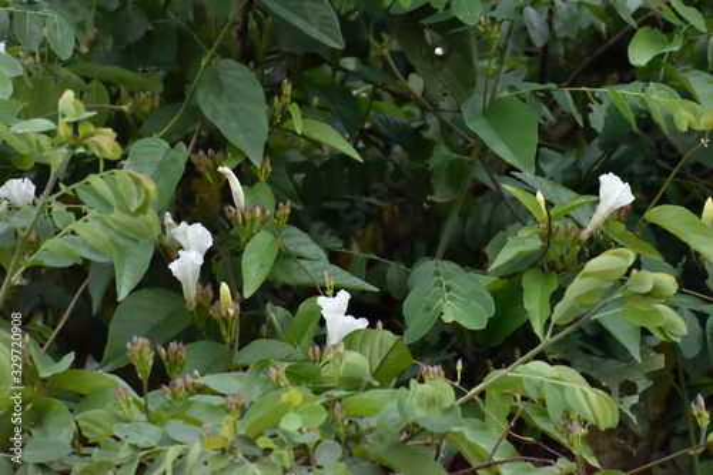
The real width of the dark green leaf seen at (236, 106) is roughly 47 mm.
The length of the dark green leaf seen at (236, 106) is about 82 mm.
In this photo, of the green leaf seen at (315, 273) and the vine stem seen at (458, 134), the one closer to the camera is the green leaf.
